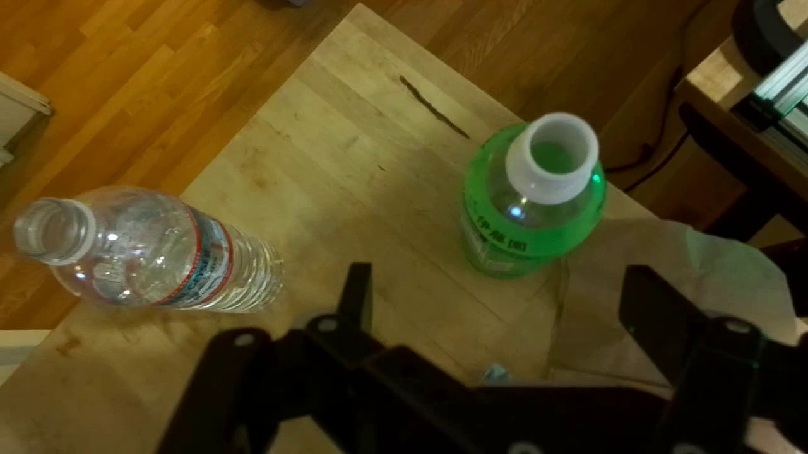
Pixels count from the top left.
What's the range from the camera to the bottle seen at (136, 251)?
21.6 cm
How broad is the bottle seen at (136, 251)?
5.7 cm
